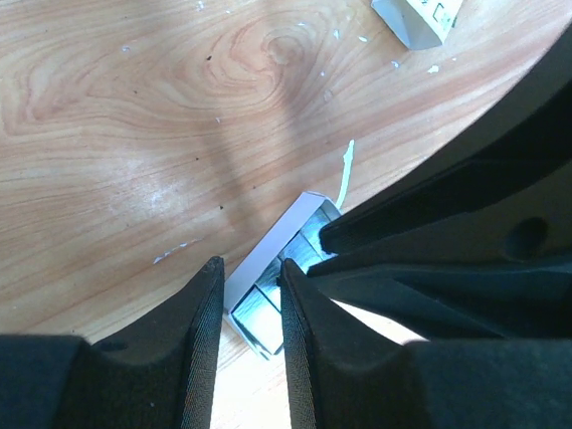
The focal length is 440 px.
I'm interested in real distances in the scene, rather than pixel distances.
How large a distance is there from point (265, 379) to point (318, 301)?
0.278 ft

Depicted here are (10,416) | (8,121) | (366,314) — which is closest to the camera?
(10,416)

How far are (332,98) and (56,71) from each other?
0.098m

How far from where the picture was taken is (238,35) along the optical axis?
0.141 meters

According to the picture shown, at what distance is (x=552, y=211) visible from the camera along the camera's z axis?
3.08 inches

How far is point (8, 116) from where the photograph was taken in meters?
0.106

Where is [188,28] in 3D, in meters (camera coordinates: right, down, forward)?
(-0.030, -0.057, 0.131)

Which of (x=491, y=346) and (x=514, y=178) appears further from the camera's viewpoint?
(x=514, y=178)

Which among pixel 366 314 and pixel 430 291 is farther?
pixel 366 314

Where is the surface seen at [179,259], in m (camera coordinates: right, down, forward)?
(-0.036, 0.015, 0.142)

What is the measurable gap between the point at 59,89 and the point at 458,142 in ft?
0.349

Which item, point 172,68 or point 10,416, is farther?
point 172,68

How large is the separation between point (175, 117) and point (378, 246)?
7.2 centimetres

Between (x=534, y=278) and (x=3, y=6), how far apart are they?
0.465 ft

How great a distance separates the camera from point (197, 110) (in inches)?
5.41

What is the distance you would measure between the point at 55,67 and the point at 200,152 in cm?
4.9

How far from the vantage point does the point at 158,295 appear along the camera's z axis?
140 mm

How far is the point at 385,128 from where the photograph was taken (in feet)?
0.623

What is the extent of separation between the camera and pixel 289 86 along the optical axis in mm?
157

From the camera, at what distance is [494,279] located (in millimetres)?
105

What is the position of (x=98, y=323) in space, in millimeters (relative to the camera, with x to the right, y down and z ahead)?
(-58, 33, 129)

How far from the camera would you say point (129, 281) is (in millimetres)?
133

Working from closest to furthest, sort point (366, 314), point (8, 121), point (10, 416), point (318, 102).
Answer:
1. point (10, 416)
2. point (8, 121)
3. point (318, 102)
4. point (366, 314)
